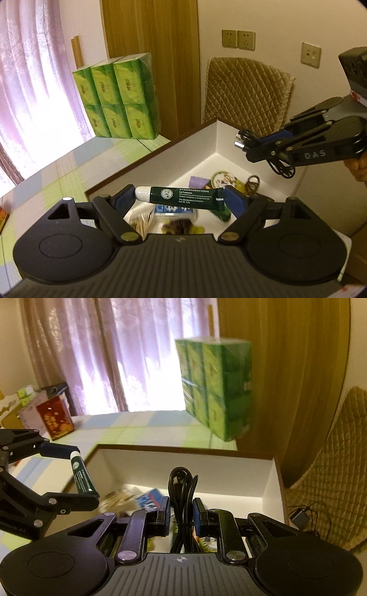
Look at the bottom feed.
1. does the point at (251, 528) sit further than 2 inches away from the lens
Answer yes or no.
yes
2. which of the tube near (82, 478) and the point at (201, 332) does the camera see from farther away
point at (201, 332)
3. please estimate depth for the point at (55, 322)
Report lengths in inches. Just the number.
42.9
